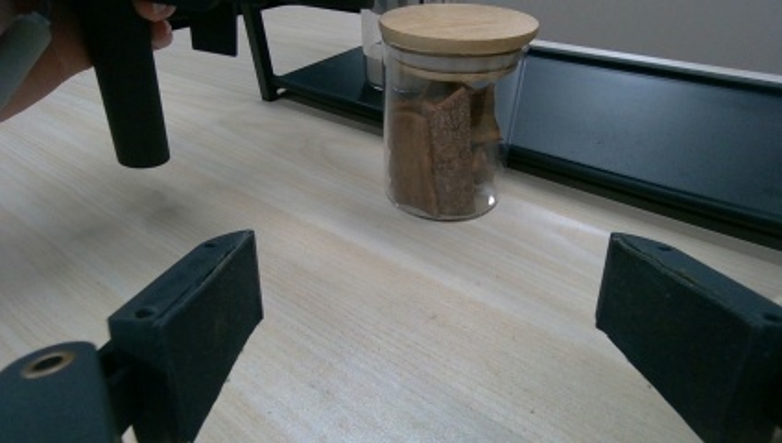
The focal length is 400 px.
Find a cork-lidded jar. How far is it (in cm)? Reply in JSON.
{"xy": [458, 43], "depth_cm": 14.8}
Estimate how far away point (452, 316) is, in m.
0.157
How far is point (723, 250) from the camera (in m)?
0.185
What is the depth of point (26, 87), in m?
0.153
